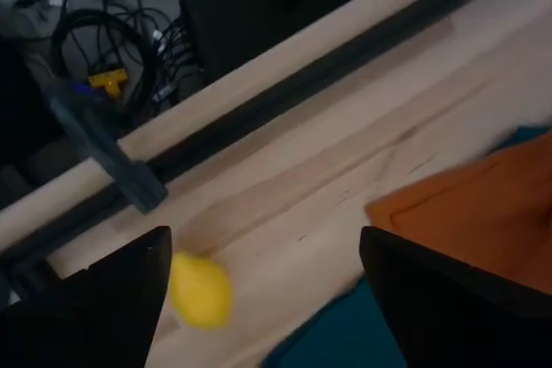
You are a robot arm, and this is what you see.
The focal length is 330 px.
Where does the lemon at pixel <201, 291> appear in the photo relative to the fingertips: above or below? below
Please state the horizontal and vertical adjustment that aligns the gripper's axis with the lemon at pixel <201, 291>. 1.4 in left, then 3.7 in down
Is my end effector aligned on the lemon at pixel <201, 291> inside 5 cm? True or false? false
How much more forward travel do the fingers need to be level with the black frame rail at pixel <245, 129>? 5.4 in
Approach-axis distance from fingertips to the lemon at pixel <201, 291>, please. 3.9 in
